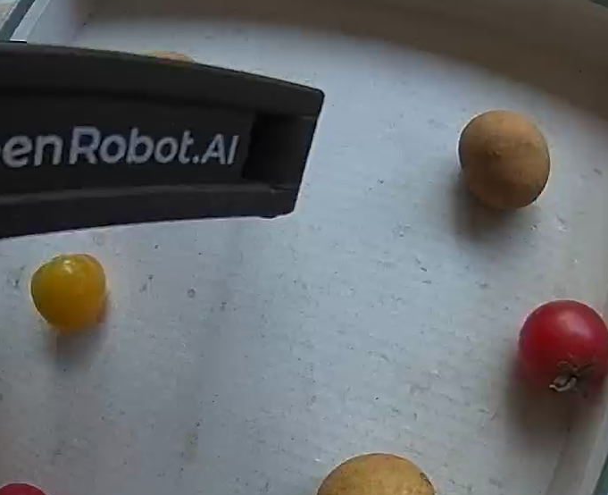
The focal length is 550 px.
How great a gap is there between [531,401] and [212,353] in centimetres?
8.6

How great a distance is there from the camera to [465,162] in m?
0.136

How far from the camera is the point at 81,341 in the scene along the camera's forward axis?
15.4 centimetres

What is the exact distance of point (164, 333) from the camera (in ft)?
0.492

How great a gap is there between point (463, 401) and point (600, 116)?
0.322ft

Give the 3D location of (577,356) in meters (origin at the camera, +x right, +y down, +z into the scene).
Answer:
(0.062, 0.021, 0.111)

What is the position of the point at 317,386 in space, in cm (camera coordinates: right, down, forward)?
(0.4, 3.6, 13.8)

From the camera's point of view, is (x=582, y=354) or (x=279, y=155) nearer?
(x=279, y=155)

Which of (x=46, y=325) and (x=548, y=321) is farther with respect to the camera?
(x=46, y=325)

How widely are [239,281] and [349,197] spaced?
3.8cm

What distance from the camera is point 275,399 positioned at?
13.9 cm

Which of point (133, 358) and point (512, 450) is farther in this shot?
point (133, 358)

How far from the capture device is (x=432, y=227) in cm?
14.6

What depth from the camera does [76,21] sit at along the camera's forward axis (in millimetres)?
196

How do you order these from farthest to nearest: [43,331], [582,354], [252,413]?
1. [43,331]
2. [252,413]
3. [582,354]

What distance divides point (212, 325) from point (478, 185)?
8.0 cm

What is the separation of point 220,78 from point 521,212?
10.4 cm

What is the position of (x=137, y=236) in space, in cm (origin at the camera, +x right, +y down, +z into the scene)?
(-5.0, -0.5, 16.1)

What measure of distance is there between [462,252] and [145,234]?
0.300 ft

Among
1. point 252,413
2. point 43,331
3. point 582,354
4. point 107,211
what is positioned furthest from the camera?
point 43,331

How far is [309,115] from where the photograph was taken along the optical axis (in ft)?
0.249

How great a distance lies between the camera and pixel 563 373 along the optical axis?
111 millimetres

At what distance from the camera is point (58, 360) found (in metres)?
0.154
